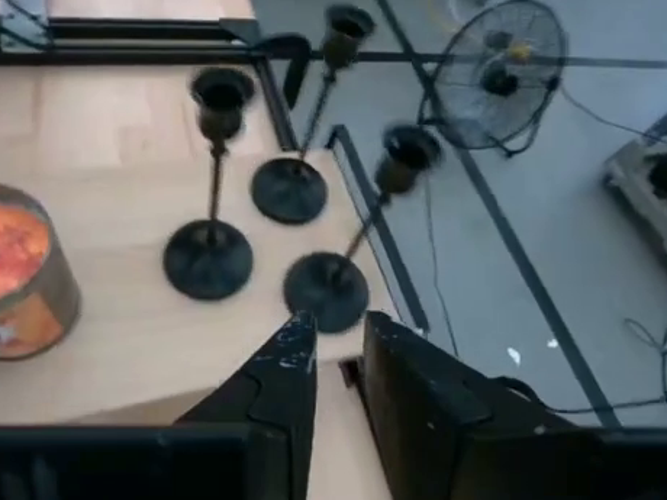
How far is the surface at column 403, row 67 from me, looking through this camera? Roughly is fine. 2.2 meters.
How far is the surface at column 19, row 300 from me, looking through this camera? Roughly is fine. 0.2 meters.
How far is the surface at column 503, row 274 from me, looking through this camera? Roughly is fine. 1.8 meters.
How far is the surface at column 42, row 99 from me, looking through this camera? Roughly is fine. 0.6 meters.
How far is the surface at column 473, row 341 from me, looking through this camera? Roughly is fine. 1.6 meters.
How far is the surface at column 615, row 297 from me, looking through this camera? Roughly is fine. 1.9 meters.
